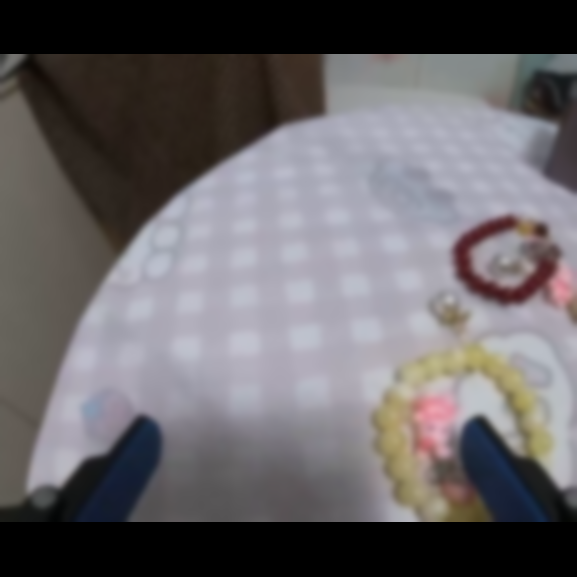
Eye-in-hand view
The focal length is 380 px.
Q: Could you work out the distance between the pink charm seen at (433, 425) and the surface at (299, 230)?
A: 113 mm
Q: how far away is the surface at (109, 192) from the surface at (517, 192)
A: 768 mm
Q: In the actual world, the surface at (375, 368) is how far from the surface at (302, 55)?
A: 734 mm
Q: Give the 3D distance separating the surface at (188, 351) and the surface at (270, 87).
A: 501 mm
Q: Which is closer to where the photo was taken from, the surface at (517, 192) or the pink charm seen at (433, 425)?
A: the pink charm seen at (433, 425)
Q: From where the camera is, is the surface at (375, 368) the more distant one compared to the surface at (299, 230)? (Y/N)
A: N
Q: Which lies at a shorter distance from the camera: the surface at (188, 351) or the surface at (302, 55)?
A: the surface at (188, 351)
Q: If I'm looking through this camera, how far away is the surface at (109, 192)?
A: 731 mm
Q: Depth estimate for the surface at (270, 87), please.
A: 517 mm
